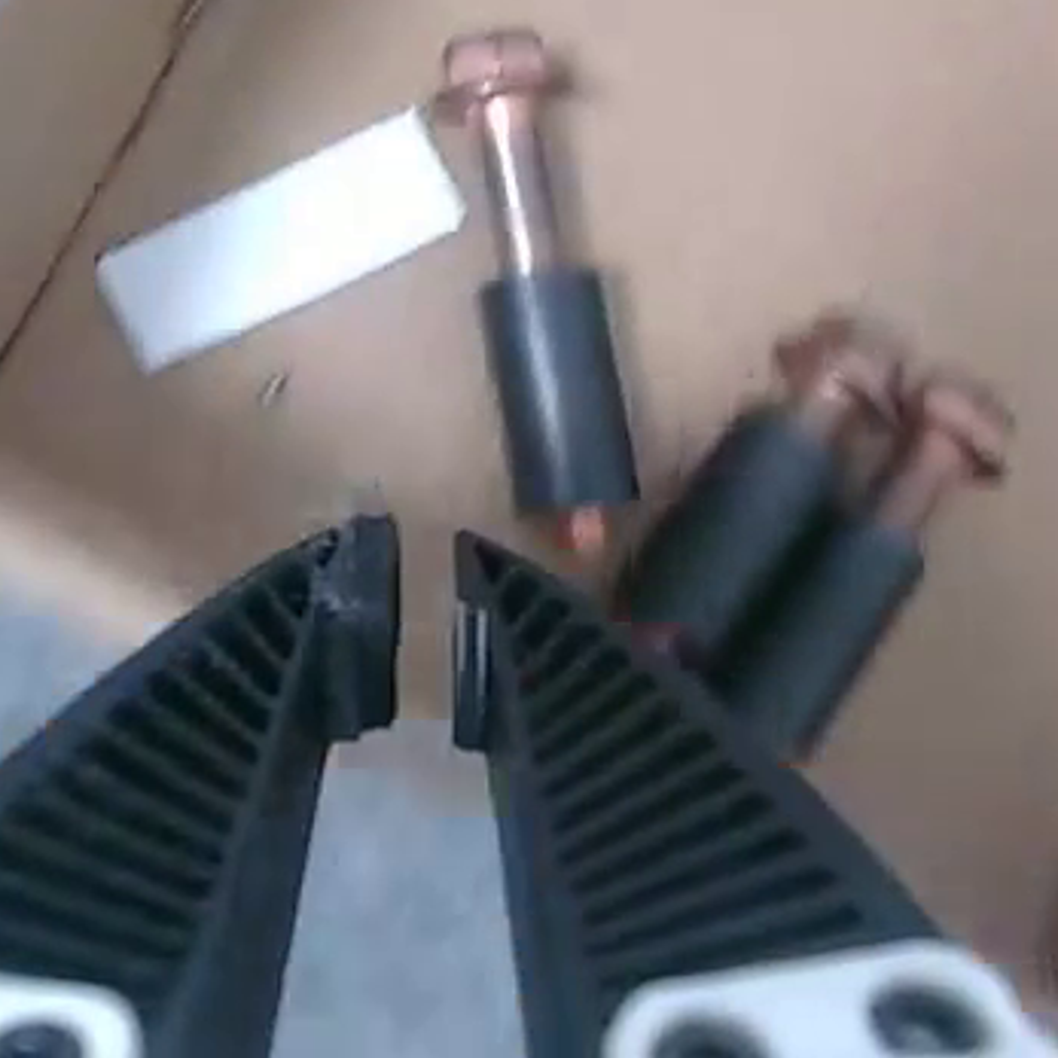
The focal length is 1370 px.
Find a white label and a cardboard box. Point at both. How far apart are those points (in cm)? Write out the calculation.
White label: pixel (288, 239), depth ≈ 19.9 cm
Cardboard box: pixel (974, 25), depth ≈ 22.8 cm
Offset across the image ≈ 11.5 cm
Depth offset = 22.8 - 19.9 = 2.9 cm
Total distance = √(offset across the image² + depth offset²) = √(11.5² + 2.9²) = 11.9 cm
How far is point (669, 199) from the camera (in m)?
0.21
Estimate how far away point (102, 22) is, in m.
0.16
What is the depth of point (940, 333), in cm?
22.3
